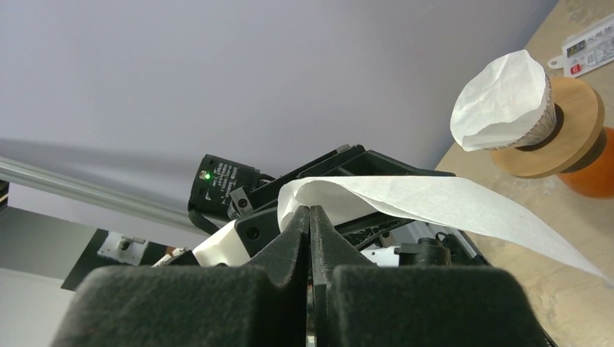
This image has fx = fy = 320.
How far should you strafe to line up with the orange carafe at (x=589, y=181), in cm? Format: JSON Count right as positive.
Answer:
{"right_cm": 34.4}
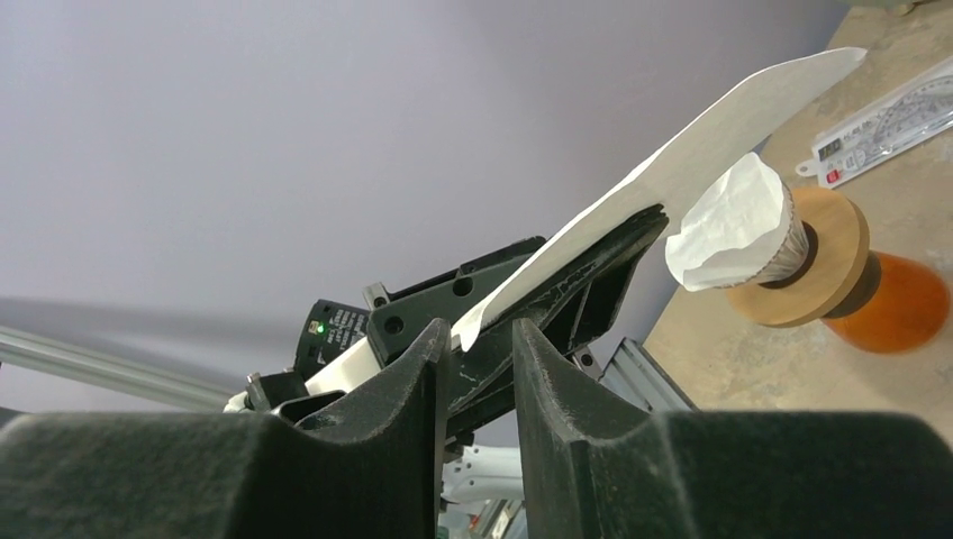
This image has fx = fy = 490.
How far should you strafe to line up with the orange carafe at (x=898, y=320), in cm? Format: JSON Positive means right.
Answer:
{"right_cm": 34.2}
